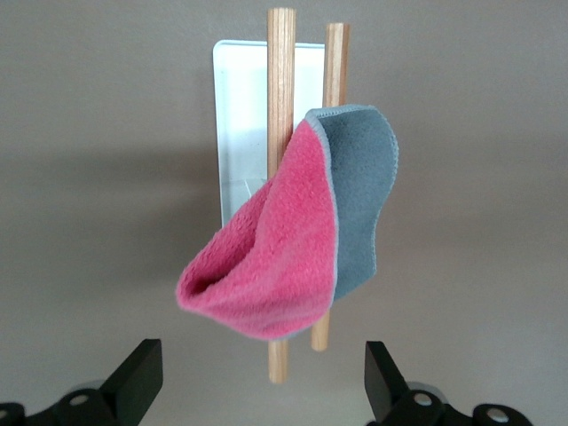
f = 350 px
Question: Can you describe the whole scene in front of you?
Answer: Two wooden sticks and a white tray are on a plain grey surface, with a folded pink and blue-grey cloth lying across them. Your two black gripper fingers show at the bottom corners, apart from each other and not touching the items. A soft shadow falls across the surface on the left.

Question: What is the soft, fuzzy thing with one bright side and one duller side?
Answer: A pink and blue-grey cloth.

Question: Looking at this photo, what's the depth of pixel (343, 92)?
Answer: 219 mm

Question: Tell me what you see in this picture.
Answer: A pink and blue-grey cloth lies draped over two wooden sticks, with a white tray partly hidden behind them.

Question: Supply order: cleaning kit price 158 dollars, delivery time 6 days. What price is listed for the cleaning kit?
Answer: The cleaning kit is listed at 158 dollars.

